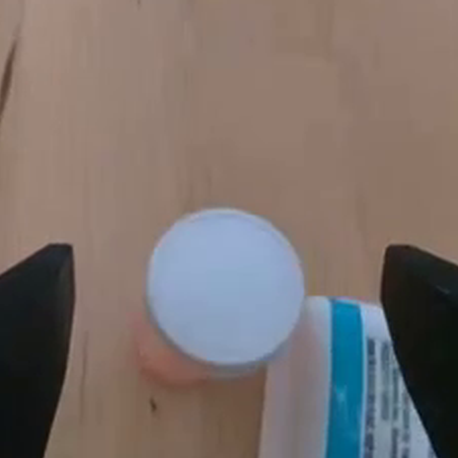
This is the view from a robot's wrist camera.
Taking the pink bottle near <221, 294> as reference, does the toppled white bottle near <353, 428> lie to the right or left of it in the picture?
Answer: right
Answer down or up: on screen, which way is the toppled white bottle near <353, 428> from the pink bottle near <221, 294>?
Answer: down
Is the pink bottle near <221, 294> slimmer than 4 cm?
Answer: yes
